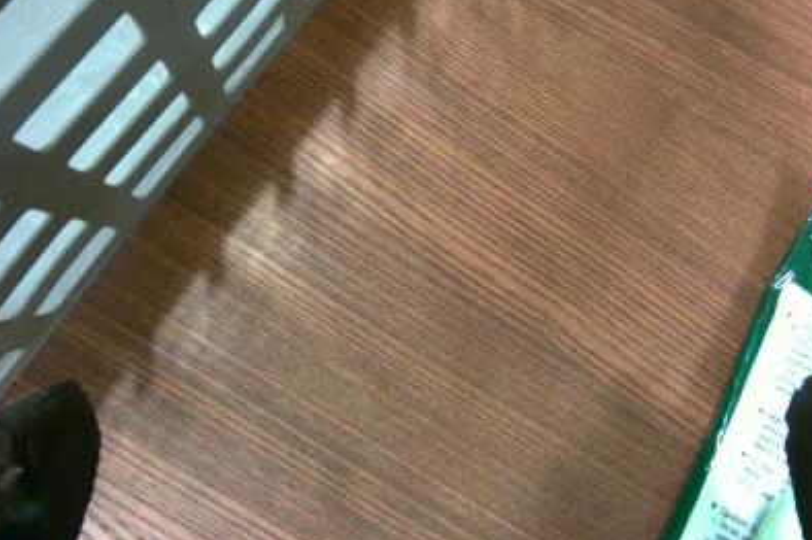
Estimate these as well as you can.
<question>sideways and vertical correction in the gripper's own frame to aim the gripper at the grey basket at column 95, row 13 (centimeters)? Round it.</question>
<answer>5 centimeters to the left, 5 centimeters up</answer>
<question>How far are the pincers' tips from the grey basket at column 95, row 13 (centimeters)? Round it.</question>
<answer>8 centimeters</answer>
